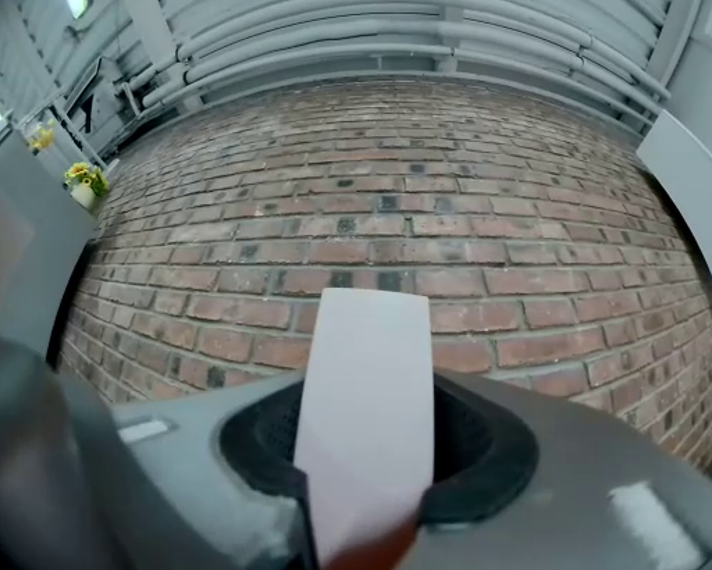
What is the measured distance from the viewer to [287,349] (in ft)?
1.038

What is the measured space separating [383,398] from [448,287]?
0.283 metres

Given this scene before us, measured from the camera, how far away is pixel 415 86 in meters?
0.694

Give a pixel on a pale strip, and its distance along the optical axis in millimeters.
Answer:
(366, 394), 78 millimeters

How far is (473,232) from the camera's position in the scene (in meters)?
0.352

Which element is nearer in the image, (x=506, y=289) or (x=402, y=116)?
(x=506, y=289)

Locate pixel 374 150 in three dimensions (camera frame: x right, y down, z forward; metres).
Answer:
(0.044, -0.354, 0.488)

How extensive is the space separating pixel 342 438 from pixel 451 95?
1.112 m

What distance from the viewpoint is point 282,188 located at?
465 mm

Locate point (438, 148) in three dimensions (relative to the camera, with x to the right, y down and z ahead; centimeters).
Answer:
(21.9, -36.9, 46.9)

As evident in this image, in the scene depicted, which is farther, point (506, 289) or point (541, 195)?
point (541, 195)

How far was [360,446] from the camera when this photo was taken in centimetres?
6.9

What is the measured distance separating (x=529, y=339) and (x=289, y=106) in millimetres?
1118

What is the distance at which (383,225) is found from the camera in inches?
15.12

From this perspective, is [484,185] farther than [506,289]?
Yes

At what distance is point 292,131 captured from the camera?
592mm

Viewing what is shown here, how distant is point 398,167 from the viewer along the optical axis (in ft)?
1.472

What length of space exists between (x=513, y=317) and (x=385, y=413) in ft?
1.045
